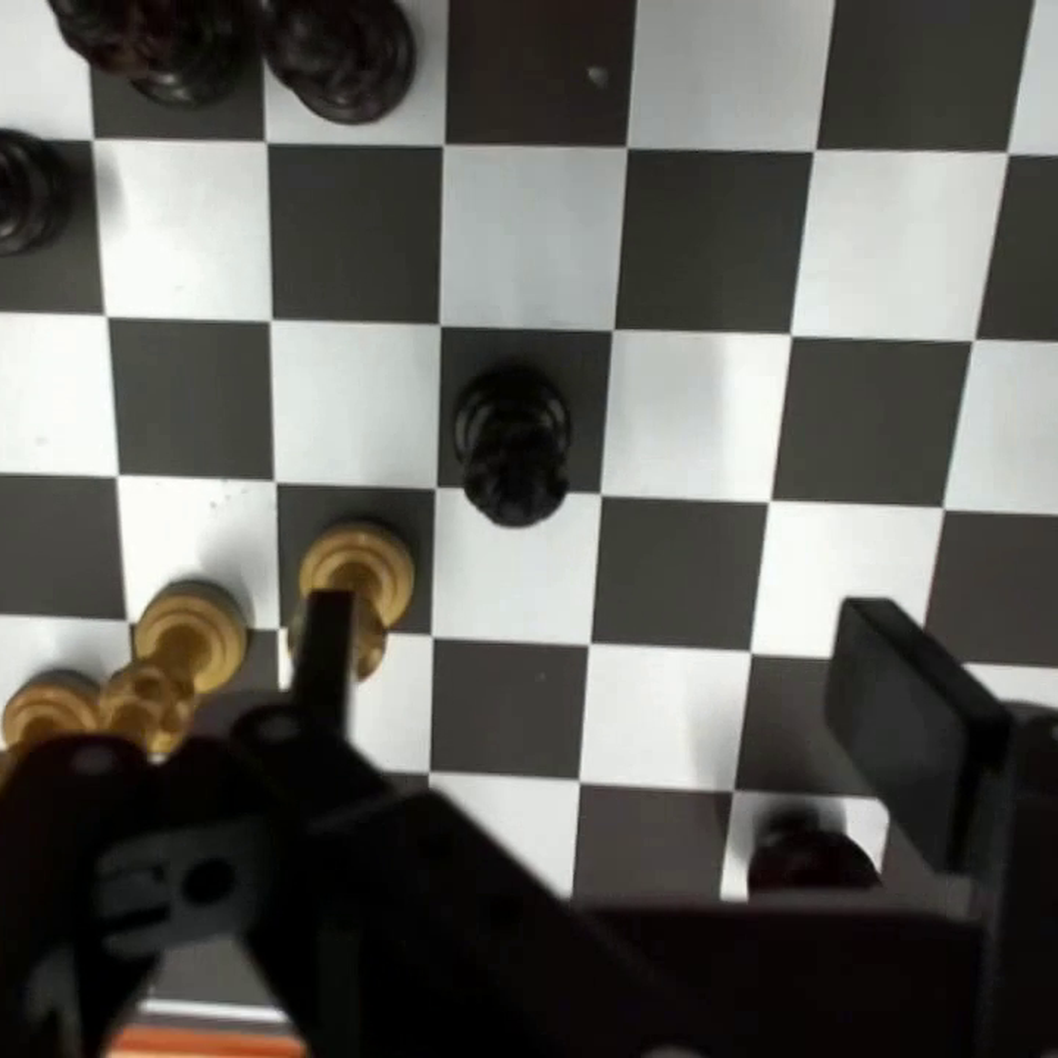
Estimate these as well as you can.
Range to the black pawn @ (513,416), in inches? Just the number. 9.2
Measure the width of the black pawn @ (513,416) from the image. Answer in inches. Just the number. 1.0
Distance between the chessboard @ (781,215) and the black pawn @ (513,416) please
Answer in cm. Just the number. 7.4
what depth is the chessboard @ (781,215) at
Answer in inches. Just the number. 9.3
